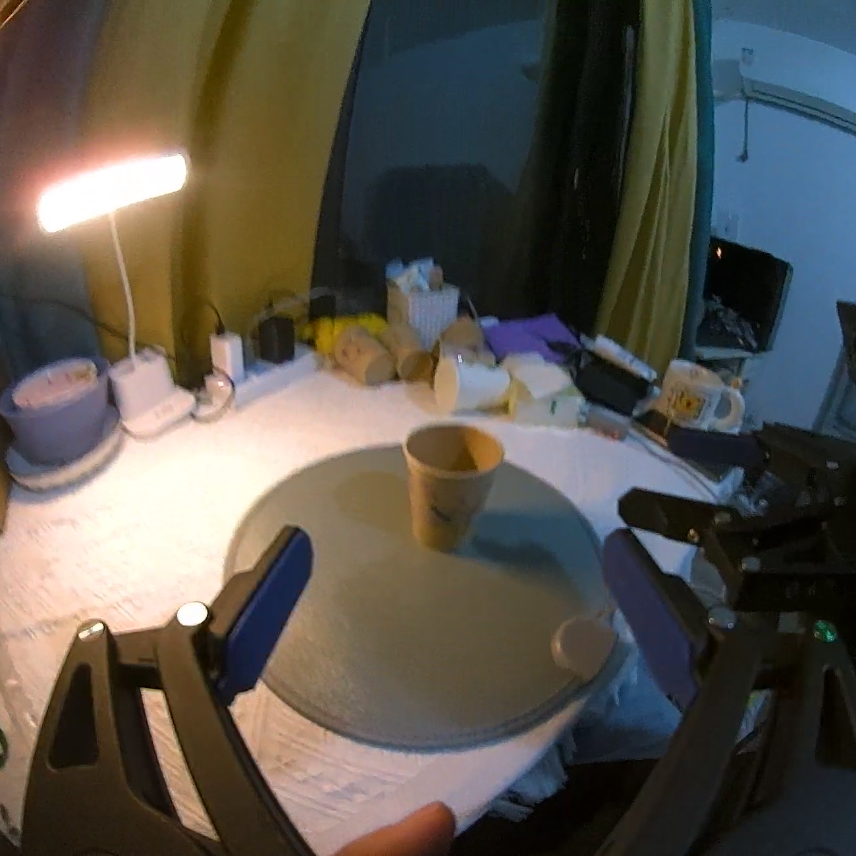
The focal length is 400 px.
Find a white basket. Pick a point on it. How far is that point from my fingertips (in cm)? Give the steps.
Where the fingertips would meet: pixel (453, 532), depth: about 13.1 cm
White basket: pixel (428, 313), depth: about 64.2 cm
Forward = object depth - fingertip depth = 64.2 - 13.1 = 51.1 cm
Right of the fingertips: about -4.0 cm
Down from the fingertips: about -21.9 cm
Total distance = sqrt(forward^2 + right^2 + down^2) = sqrt(51.1^2 + (-4.0)^2 + (-21.9)^2) = 55.7 cm
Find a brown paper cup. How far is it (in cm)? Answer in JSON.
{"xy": [399, 340], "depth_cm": 58.7}
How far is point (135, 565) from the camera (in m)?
0.23
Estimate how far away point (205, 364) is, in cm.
48.5
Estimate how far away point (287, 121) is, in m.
0.38
